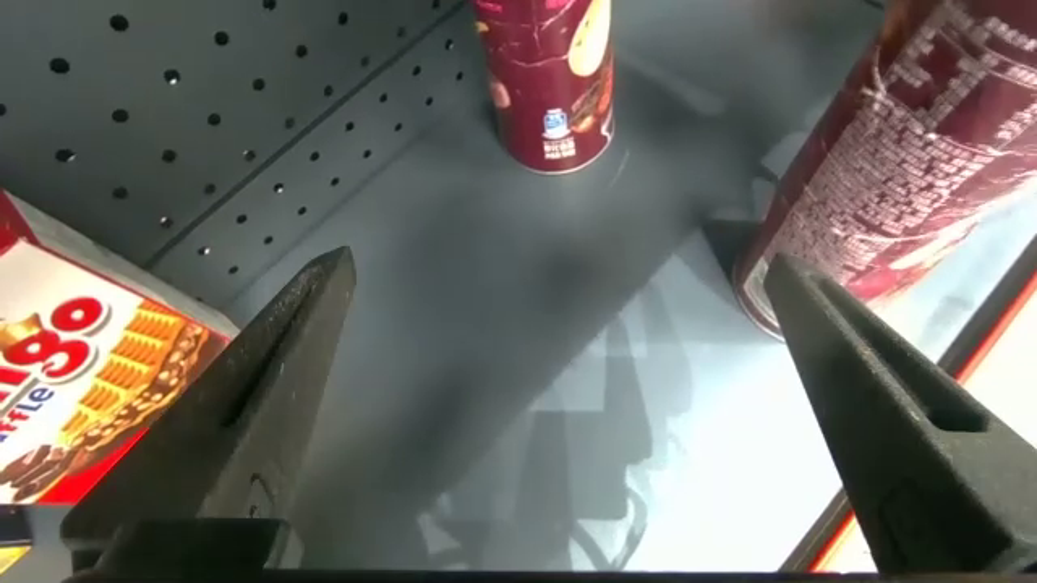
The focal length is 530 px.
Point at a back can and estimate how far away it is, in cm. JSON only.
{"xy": [548, 81], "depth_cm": 23.5}
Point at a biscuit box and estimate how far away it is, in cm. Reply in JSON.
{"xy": [81, 389], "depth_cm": 19.9}
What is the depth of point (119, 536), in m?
0.060
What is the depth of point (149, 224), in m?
0.236
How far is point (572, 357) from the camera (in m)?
0.259
